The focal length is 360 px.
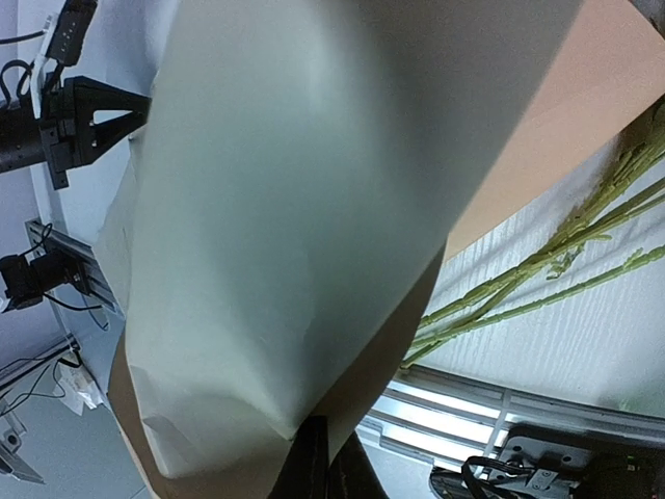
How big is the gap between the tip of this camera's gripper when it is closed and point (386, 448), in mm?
221

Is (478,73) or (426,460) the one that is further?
(426,460)

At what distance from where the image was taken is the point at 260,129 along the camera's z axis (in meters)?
0.19

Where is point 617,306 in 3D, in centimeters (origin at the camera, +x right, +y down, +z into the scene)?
(16.8, 3.2, 15.6)

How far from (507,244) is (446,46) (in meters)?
0.11

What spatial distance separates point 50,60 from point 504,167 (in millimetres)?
309

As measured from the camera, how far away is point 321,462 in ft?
0.23

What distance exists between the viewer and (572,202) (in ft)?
0.51

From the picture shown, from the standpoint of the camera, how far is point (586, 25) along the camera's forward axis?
10.7cm

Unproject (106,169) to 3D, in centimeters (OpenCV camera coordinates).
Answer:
(-26.4, -9.7, 37.1)

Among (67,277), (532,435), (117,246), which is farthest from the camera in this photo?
(67,277)

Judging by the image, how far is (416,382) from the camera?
242 millimetres

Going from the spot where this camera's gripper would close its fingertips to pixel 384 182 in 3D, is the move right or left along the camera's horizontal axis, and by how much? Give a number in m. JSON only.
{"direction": "right", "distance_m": 0.027}

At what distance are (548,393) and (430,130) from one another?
187mm

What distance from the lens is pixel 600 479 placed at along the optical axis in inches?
6.21

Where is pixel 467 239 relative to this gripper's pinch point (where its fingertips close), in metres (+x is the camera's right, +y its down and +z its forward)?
(0.074, -0.057, 0.088)

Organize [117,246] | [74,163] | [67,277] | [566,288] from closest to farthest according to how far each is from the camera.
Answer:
[566,288] → [74,163] → [117,246] → [67,277]

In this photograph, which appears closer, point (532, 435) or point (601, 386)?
point (601, 386)

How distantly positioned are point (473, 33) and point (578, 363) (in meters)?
0.20

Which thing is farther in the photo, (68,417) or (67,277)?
(68,417)

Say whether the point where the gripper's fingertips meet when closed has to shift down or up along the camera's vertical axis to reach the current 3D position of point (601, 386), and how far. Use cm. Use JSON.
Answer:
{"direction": "down", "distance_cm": 3.8}

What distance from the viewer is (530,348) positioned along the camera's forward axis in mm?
195

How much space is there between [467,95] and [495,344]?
0.15 m

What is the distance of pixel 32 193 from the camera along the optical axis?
59.2 cm

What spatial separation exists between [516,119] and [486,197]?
0.144ft

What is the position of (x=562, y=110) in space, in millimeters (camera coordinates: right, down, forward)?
(109, -64, 131)

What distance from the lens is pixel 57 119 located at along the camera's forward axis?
0.20 metres
